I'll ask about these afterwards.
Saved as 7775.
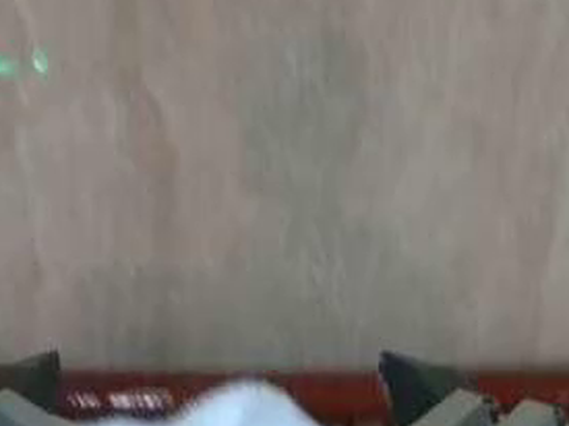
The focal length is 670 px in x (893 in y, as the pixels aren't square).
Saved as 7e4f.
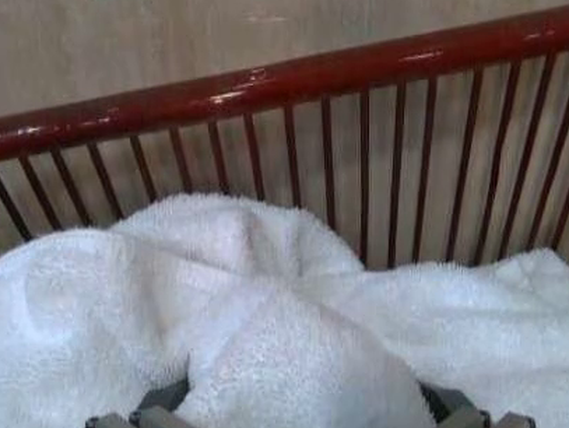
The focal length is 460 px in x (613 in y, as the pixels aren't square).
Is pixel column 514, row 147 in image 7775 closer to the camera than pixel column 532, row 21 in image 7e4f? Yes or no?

no

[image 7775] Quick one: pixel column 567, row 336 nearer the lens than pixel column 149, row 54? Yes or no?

no

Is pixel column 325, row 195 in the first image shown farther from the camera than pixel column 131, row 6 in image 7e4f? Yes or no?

yes

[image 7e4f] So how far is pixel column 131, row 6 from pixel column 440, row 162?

around 19.0 cm

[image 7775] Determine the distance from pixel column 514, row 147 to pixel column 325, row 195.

around 7.5 cm

